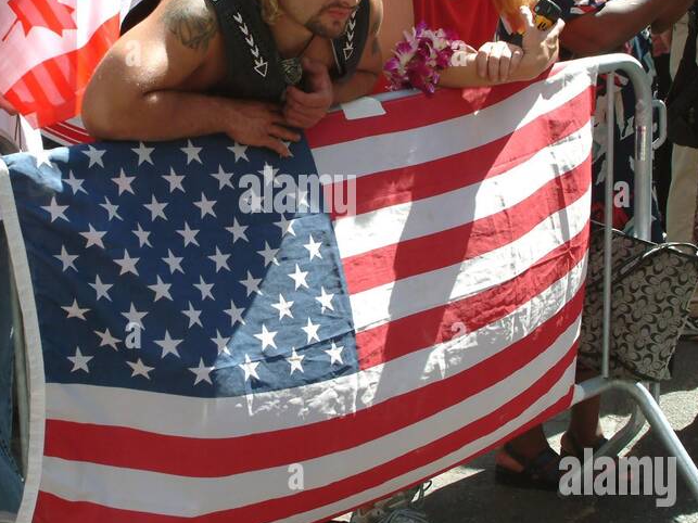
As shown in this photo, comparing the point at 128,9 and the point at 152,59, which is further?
the point at 128,9

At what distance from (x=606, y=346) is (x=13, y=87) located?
7.00 ft

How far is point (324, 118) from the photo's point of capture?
3615 millimetres

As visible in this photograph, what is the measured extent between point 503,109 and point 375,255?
770mm

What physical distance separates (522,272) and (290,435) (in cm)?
104

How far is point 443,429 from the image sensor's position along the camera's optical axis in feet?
12.6

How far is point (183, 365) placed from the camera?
3182 mm

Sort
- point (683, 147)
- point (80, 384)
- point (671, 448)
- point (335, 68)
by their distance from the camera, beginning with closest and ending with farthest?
point (80, 384), point (335, 68), point (671, 448), point (683, 147)

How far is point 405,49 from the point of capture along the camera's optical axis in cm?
393

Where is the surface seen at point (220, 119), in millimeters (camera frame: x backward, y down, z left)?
(-3347, -340, 308)

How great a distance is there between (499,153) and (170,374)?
1382 millimetres

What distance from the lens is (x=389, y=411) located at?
364 centimetres

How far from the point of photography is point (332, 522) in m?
4.30

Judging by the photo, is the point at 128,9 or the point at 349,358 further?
the point at 128,9

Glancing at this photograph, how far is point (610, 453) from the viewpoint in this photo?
503 centimetres

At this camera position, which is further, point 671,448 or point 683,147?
point 683,147

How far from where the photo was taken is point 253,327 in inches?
131

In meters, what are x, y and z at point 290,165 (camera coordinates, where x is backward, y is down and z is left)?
(-3.50, -0.24, 0.15)

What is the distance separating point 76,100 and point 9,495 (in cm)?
114

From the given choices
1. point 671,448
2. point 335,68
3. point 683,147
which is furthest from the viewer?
point 683,147

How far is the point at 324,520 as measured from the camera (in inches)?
142

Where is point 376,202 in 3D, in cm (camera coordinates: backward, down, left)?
(-368, -16, -7)

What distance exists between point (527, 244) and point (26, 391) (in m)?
1.55
